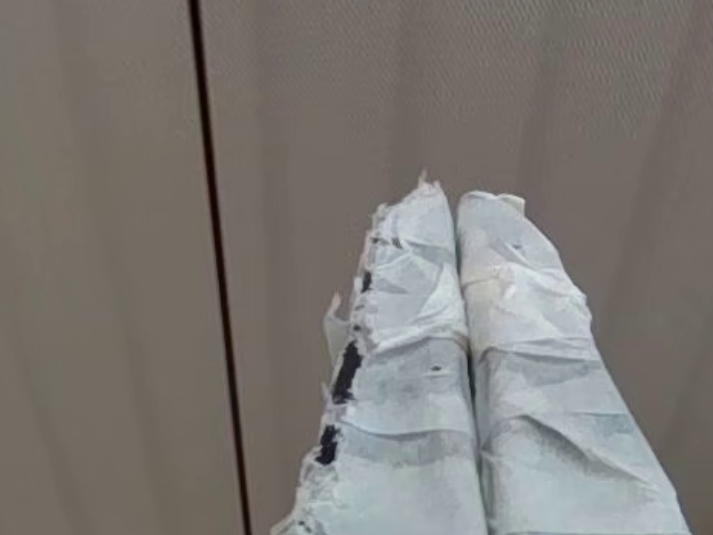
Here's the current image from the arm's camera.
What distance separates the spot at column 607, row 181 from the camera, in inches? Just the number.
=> 13.2
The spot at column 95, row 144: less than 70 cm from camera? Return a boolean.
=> True
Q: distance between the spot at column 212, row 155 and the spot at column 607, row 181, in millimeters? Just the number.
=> 132
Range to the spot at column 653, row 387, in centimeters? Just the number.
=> 41.5
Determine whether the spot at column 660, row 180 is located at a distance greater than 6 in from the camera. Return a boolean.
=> True
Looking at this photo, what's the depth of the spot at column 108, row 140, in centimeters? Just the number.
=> 30.9
